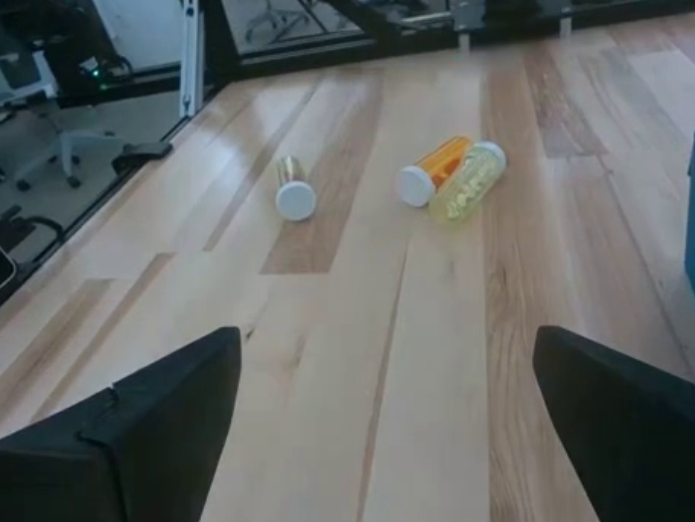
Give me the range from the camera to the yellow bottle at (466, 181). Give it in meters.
0.309 meters
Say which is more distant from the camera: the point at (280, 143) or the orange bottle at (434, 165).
The point at (280, 143)
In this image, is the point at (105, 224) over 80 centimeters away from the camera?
Nope
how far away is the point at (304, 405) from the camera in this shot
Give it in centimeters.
22.1 centimeters
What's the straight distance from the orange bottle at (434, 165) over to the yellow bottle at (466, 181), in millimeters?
27 millimeters
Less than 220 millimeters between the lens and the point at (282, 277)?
Nope
